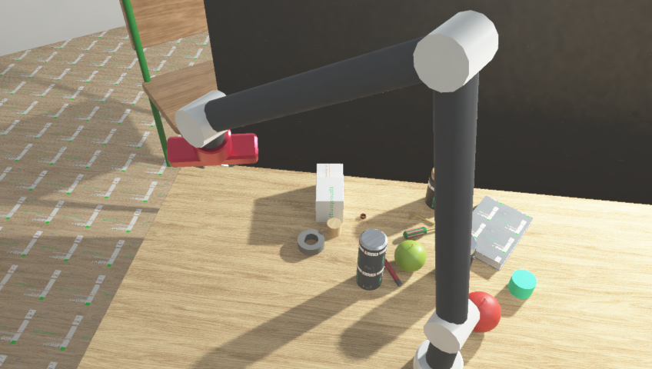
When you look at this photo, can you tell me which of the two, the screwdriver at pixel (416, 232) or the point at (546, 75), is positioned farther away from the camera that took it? the point at (546, 75)
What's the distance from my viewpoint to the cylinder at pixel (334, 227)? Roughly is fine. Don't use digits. one hundred ten centimetres
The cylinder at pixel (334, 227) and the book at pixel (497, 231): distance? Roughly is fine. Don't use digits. thirty-six centimetres
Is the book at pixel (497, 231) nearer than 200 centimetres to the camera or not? yes
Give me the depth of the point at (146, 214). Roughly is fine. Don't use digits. two hundred fourteen centimetres
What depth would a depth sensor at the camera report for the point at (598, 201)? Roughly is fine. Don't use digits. one hundred twenty-one centimetres
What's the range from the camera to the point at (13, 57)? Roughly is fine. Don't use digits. three hundred ten centimetres
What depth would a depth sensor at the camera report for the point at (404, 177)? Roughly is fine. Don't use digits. one hundred sixty-nine centimetres
